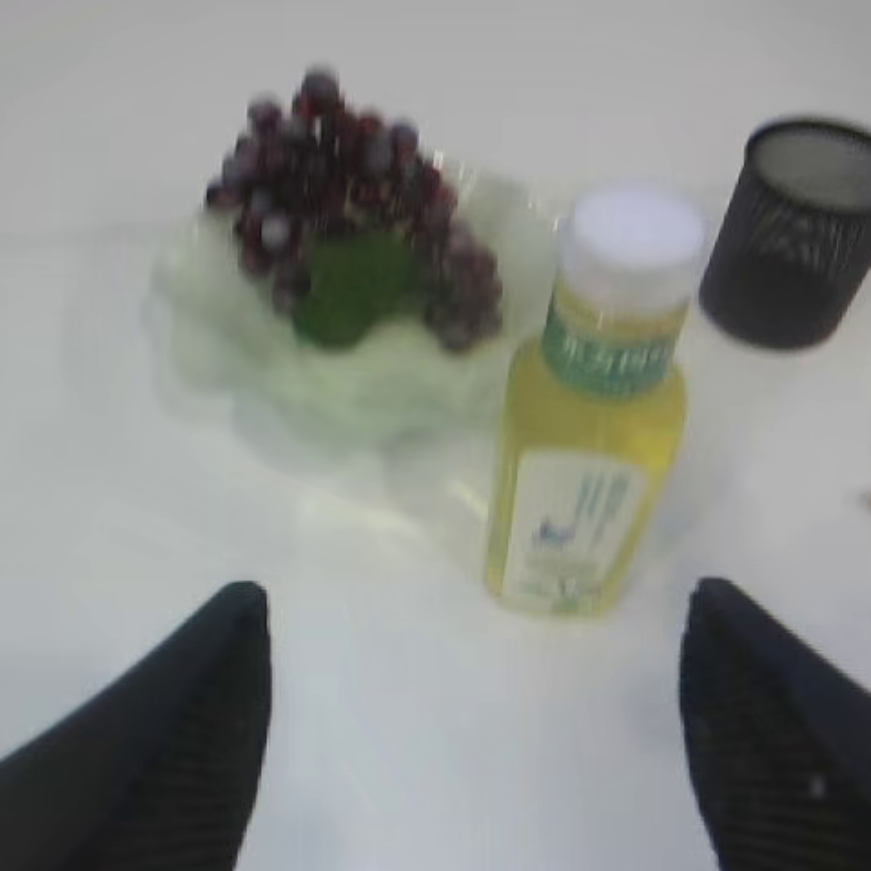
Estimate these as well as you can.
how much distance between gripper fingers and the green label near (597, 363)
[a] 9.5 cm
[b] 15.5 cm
[b] 15.5 cm
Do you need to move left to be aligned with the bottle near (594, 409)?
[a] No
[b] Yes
[a] No
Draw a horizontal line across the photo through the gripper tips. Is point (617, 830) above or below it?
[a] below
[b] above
[a] below
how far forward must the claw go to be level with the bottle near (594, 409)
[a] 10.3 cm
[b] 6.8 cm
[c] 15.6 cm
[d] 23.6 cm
[c] 15.6 cm
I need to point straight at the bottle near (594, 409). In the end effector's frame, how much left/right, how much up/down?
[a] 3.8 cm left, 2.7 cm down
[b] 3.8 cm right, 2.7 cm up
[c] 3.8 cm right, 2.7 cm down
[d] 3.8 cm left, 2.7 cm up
[c] 3.8 cm right, 2.7 cm down
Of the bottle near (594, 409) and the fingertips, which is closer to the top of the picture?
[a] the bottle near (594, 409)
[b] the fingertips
[a] the bottle near (594, 409)
